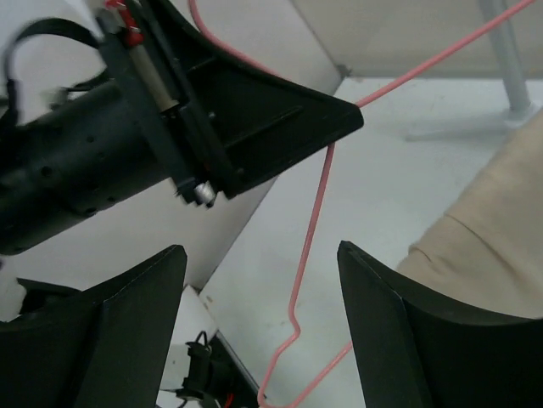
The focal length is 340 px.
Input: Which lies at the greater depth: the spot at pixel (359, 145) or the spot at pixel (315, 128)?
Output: The spot at pixel (359, 145)
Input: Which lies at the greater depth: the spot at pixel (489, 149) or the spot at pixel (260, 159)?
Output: The spot at pixel (489, 149)
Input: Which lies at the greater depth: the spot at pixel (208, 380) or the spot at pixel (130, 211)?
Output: The spot at pixel (130, 211)
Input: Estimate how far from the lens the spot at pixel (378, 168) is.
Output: Approx. 66.5 centimeters
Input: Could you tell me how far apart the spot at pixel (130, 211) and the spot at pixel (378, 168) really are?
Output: Approx. 54.9 centimeters
